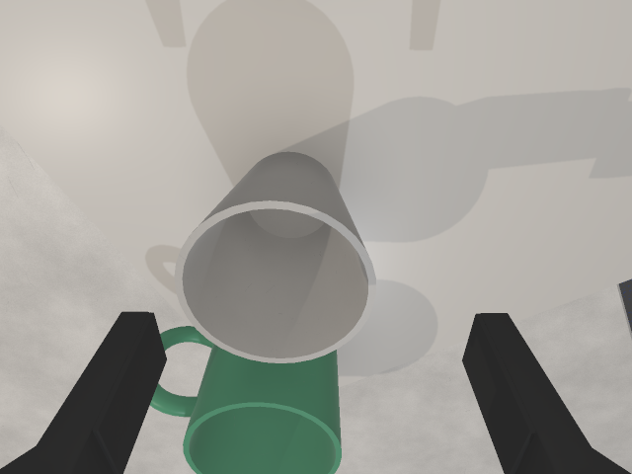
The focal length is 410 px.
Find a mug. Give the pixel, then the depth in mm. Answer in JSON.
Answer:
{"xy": [258, 428], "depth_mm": 263}

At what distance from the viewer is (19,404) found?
12.88 inches

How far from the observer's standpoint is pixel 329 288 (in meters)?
0.20

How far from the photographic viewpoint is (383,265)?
0.26 metres

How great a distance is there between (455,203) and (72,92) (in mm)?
210

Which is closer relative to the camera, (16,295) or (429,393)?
(16,295)

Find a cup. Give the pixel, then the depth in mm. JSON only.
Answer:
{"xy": [277, 266], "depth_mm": 222}

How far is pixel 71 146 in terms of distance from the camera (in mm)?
219

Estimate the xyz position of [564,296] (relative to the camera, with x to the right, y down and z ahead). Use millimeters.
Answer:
(161, 39, 267)

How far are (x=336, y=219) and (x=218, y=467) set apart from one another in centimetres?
17.2

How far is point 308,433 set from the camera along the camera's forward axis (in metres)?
0.25

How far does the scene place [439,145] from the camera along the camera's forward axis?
217 millimetres

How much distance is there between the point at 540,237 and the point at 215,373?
0.20 m

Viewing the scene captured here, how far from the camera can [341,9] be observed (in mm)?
186

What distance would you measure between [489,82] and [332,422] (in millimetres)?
184

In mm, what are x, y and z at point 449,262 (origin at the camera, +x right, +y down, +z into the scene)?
(83, 16, 254)

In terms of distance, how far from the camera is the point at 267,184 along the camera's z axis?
0.524 feet

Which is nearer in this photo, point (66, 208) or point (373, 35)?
point (373, 35)

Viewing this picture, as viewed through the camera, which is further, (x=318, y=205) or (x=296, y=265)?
(x=296, y=265)
